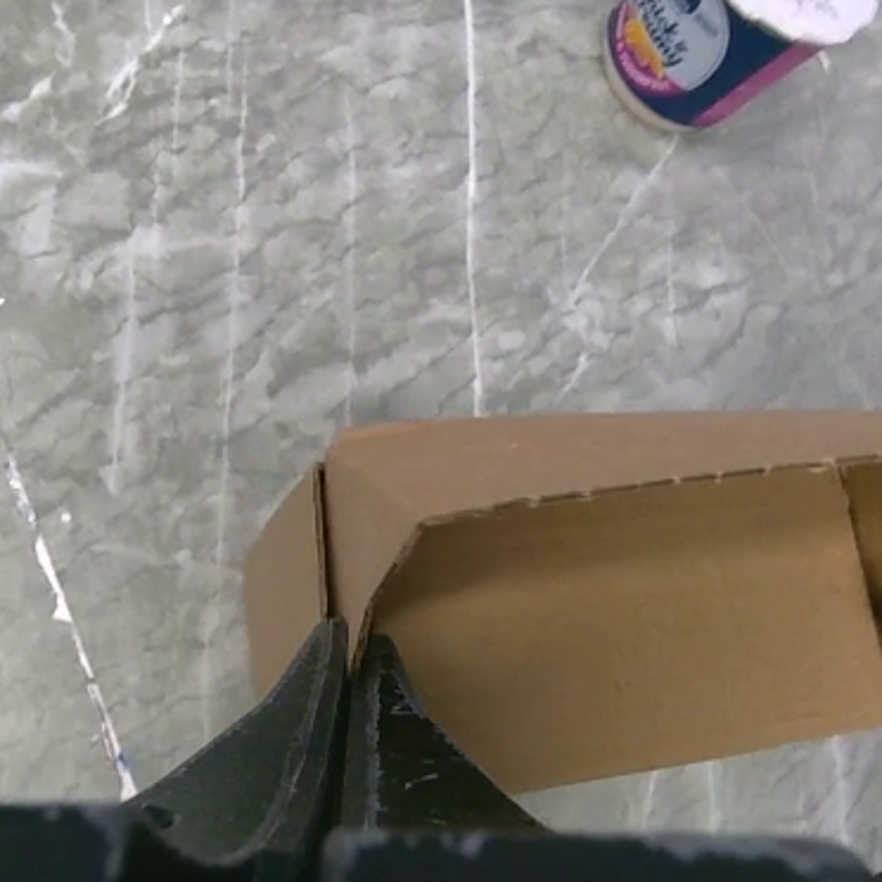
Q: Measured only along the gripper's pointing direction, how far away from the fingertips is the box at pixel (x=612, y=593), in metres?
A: 0.022
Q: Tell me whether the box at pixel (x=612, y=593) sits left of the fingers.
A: nope
